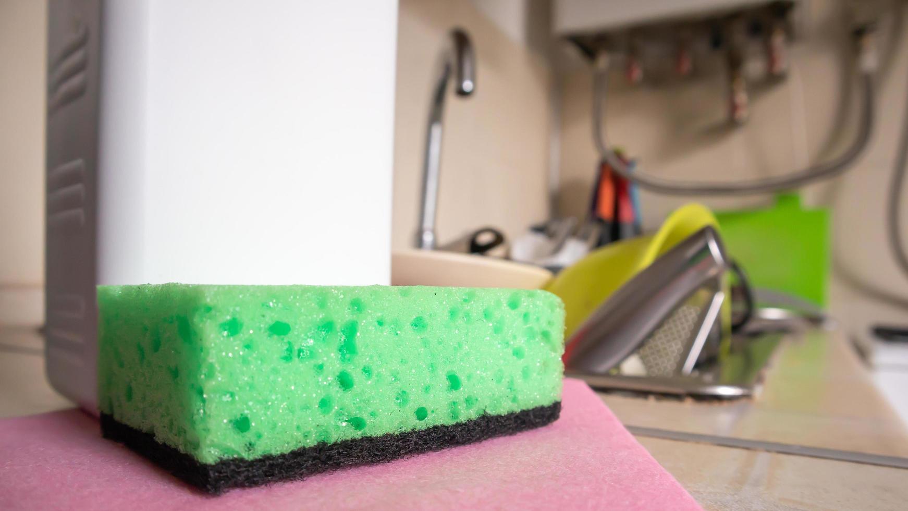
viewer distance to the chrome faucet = 0.756 m
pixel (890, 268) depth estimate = 1.016 m
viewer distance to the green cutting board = 1.028 m
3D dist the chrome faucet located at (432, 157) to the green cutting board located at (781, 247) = 0.577 m
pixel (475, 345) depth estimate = 0.312 m
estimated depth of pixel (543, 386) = 0.333 m
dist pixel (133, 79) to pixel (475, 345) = 0.192 m
